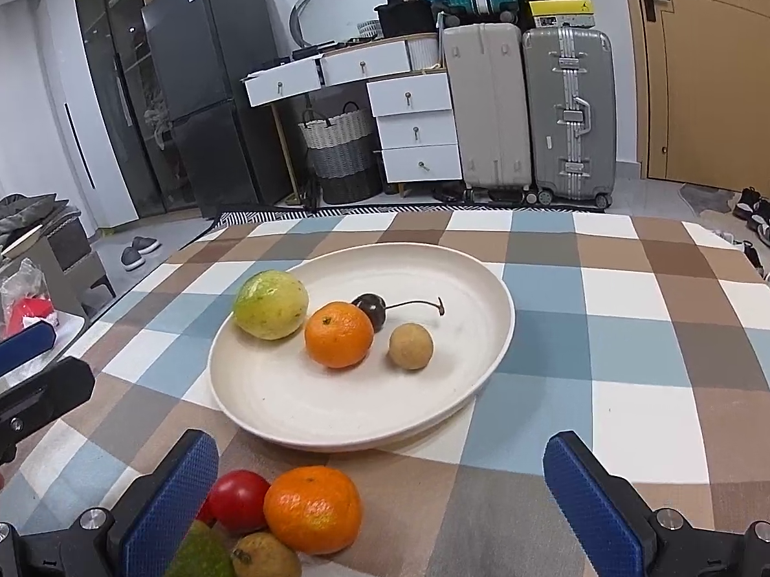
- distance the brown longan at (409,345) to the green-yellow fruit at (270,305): 0.098 m
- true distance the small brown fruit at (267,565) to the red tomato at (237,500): 0.036 m
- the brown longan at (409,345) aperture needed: 0.026 m
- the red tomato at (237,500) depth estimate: 0.155 m
